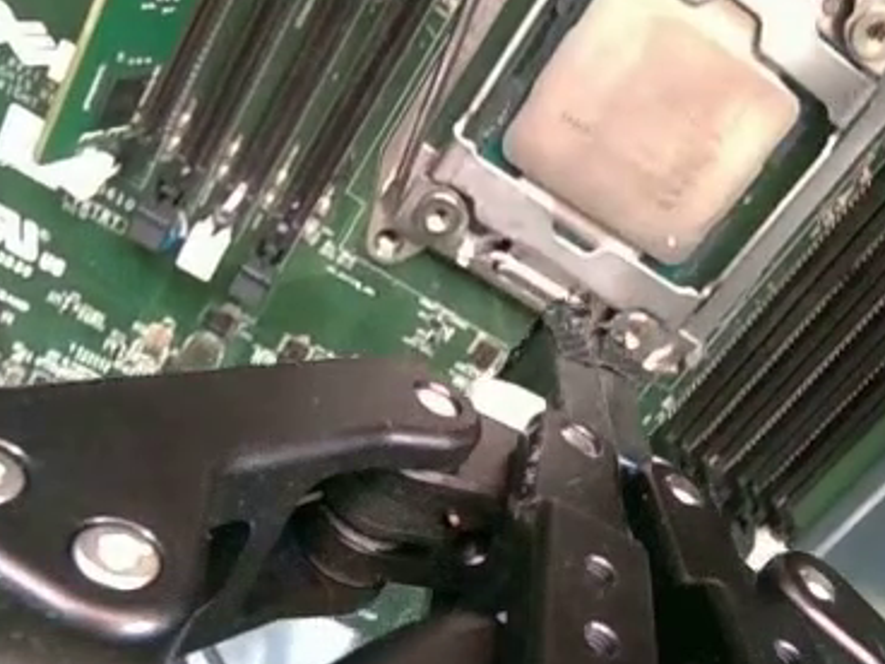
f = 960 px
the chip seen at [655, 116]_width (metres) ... 0.04
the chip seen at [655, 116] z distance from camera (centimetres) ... 17
